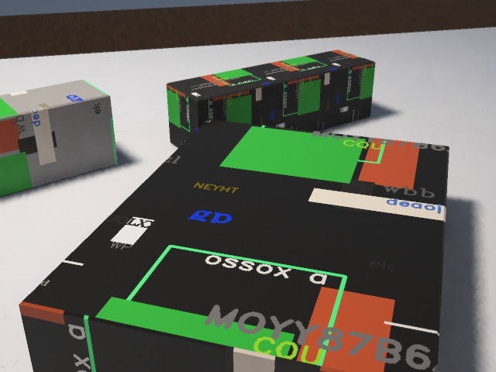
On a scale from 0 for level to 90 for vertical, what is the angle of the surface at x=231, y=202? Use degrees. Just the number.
0
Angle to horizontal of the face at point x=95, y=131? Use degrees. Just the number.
90
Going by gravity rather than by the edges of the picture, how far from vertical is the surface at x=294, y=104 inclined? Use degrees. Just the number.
0
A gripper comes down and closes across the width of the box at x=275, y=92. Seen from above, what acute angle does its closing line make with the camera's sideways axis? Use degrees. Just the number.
56
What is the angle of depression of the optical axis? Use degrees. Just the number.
27
